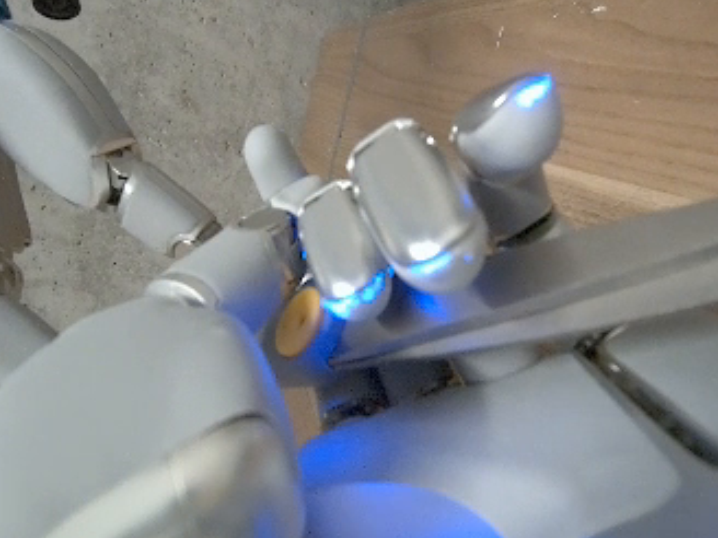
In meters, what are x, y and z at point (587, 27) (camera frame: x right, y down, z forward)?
(0.115, -0.112, 0.242)

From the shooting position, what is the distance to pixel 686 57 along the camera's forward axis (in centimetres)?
19.1

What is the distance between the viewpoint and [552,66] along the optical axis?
10.33 inches

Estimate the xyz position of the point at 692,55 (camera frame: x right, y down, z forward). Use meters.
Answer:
(0.131, -0.077, 0.188)

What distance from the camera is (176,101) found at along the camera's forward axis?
76.0 centimetres

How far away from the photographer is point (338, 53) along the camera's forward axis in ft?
2.228

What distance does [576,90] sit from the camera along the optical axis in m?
0.244

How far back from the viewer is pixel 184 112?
76.7cm

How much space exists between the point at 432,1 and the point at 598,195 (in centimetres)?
27.2

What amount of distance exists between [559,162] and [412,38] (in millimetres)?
252

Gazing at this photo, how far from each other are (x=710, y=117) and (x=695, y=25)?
0.124 feet

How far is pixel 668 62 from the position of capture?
19.7 centimetres

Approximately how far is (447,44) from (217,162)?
521mm

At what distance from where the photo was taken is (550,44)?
0.875ft

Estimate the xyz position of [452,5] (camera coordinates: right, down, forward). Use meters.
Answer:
(0.074, -0.193, 0.384)

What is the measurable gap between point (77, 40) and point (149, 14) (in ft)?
0.348

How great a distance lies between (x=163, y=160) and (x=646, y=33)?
721 millimetres

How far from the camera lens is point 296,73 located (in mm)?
800
